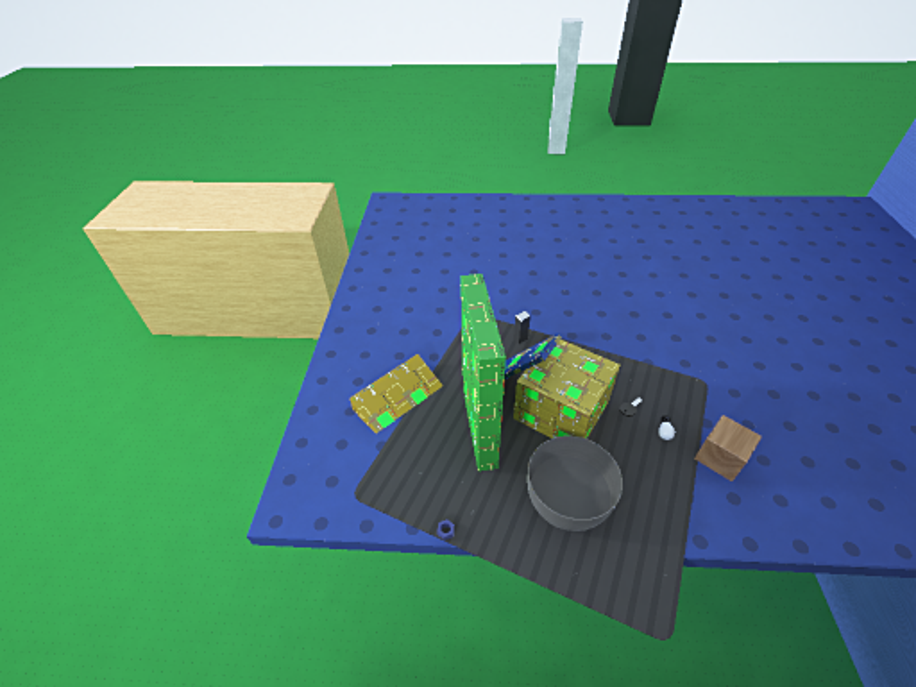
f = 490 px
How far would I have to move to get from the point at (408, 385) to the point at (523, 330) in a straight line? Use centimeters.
21cm

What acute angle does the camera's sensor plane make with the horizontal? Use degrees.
44 degrees

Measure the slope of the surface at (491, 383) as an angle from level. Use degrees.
90 degrees

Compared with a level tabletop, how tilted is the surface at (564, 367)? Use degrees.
0 degrees

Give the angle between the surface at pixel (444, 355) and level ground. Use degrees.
2 degrees

